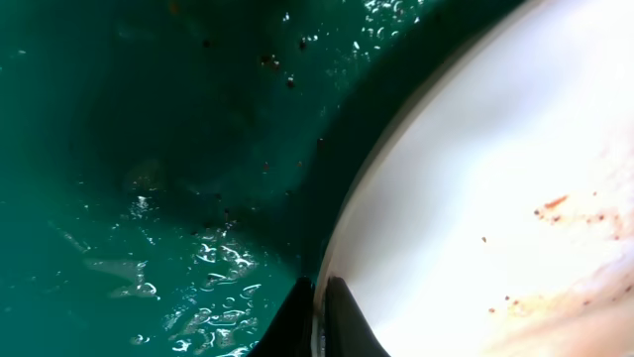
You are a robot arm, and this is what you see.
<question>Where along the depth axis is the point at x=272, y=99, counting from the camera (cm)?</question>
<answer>~7.6 centimeters.</answer>
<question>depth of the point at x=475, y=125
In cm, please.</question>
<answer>~8.2 centimeters.</answer>
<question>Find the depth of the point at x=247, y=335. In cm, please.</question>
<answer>~11.3 centimeters.</answer>
